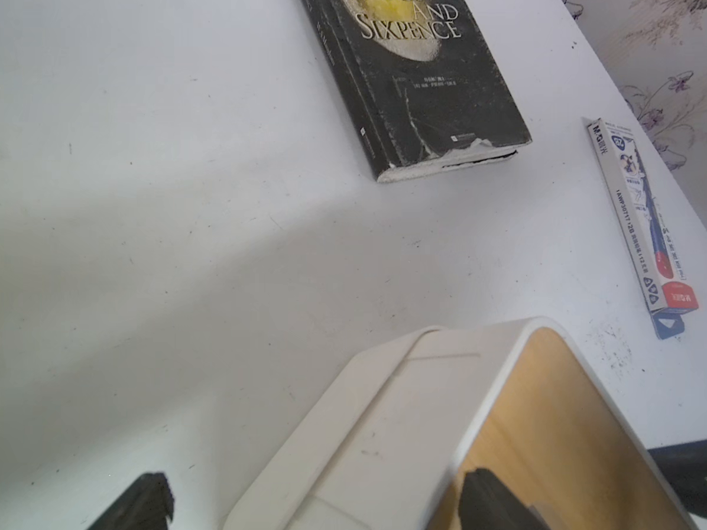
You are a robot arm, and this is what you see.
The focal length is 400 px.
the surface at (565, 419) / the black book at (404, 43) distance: 265 mm
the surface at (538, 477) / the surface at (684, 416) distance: 321 mm
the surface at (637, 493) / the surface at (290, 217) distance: 183 mm
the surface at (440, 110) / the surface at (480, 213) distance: 77 mm
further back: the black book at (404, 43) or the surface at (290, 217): The black book at (404, 43)
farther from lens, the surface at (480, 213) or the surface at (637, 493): The surface at (480, 213)
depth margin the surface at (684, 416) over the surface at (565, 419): 220 mm
